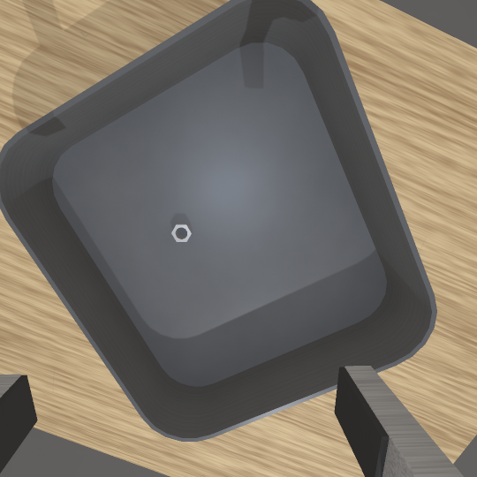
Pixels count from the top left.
Q1. Would lining up on the nut @ [177, 236] mean heading right?
A1. no

Q2. From the tips of the fingers, how far forward along the approach axis is the bin @ [255, 208]? No need to be exact. Tell me briefly.
A2. 12 cm in the pointing direction.

Q3. Relative to the gripper, how far over to the left or right is the bin @ [255, 208]? No need to be exact. Tell me briefly.
A3. Approximately 4 cm to the right.

Q4. How far must you still advance to be level with the nut @ [177, 236]? No need to be exact. Tell me briefly.
A4. 12 cm from the fingertips.

Q5. For the next grasp on point [253, 193], shift left or shift right? Answer in a sentence.
A5. That's right.

Q6. Point [253, 193] is how far from the camera? No need to be exact. Tell me briefly.
A6. 20 cm, roughly.

